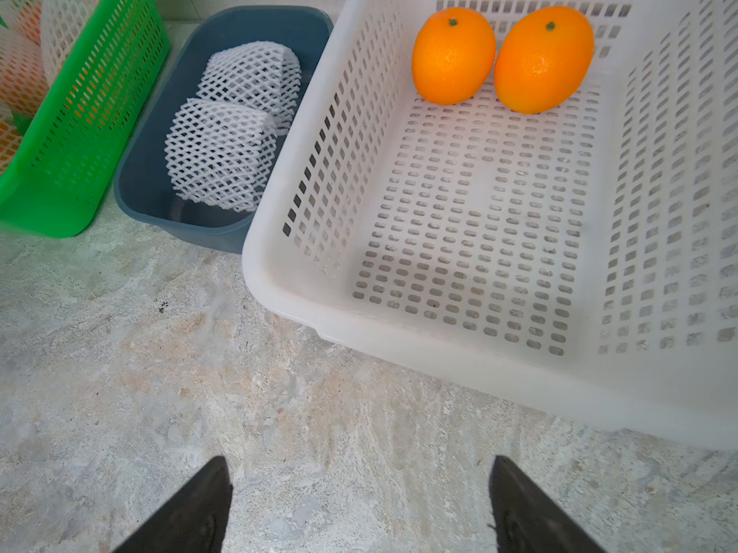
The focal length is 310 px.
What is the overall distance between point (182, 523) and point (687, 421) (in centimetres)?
18.5

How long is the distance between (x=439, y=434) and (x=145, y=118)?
1.217 feet

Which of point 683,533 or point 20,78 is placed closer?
point 683,533

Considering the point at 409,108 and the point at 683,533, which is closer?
the point at 683,533

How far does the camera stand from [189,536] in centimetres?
6.6

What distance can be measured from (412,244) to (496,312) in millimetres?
88

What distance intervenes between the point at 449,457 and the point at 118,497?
27.6 centimetres

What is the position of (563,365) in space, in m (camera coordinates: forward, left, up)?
(0.238, -0.145, -0.063)

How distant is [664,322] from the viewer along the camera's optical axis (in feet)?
0.612

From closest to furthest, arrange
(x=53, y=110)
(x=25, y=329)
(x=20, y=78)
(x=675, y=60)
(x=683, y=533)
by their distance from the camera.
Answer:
(x=683, y=533)
(x=675, y=60)
(x=53, y=110)
(x=25, y=329)
(x=20, y=78)

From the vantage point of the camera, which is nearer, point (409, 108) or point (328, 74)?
point (328, 74)

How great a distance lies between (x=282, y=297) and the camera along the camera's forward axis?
0.173 m

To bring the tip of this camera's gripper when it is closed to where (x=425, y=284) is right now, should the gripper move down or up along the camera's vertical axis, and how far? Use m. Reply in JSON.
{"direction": "up", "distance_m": 0.048}

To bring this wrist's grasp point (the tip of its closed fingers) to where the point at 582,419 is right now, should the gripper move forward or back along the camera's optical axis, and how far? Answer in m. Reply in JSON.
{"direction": "forward", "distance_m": 0.046}

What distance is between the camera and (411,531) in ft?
0.704

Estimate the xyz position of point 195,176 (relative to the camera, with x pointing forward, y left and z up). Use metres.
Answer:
(0.304, 0.172, 0.091)

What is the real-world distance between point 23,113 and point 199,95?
26.8 centimetres

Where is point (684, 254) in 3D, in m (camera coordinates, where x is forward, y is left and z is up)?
(0.188, -0.181, 0.012)

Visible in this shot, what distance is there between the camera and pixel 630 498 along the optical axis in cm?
20.8

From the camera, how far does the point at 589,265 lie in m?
0.256

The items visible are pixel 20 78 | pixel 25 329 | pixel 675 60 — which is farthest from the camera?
pixel 20 78

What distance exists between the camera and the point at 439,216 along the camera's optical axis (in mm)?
293

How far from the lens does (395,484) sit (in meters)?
0.226

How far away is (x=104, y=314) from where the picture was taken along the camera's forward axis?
30.9cm

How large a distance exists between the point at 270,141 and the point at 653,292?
0.323m

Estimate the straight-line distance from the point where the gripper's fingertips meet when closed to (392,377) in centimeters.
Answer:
16.3

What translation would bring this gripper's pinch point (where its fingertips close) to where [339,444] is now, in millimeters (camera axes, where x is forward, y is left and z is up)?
(147, 20, -69)
